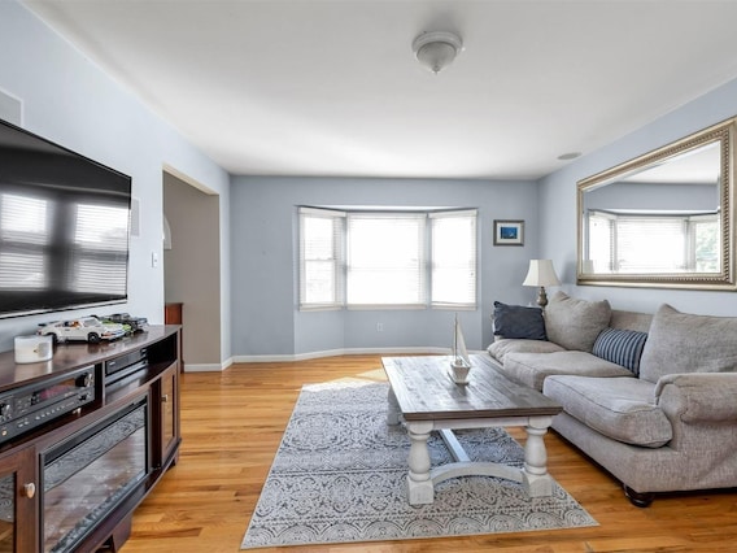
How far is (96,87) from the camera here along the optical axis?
233 cm

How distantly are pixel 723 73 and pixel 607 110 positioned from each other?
681 mm

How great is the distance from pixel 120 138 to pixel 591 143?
397 cm

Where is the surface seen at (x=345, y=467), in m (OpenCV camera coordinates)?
(-0.13, 1.16, 2.29)

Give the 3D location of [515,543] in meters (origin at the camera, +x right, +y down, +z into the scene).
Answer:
(0.65, 1.18, 1.63)

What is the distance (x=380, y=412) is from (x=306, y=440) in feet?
2.37

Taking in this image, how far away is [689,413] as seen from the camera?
70.0 inches

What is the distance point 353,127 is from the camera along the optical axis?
3238 mm

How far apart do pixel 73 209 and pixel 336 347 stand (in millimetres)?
3818

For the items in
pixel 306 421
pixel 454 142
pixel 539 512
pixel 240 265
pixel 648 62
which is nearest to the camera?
pixel 539 512

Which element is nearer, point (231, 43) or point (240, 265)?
point (231, 43)

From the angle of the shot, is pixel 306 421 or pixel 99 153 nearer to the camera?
pixel 99 153

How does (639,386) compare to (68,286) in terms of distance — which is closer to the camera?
(68,286)

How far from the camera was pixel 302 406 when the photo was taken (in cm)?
331

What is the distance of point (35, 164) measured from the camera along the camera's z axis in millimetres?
1669

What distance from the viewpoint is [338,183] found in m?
4.95

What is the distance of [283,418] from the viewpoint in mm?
3083

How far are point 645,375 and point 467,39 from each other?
8.04 ft

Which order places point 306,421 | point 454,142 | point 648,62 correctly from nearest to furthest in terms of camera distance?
point 648,62
point 306,421
point 454,142

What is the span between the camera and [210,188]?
13.9 feet

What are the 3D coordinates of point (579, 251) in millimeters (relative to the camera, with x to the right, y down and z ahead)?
(2306, -276, 3978)

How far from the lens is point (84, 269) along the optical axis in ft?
6.57

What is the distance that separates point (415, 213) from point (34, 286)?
438 cm
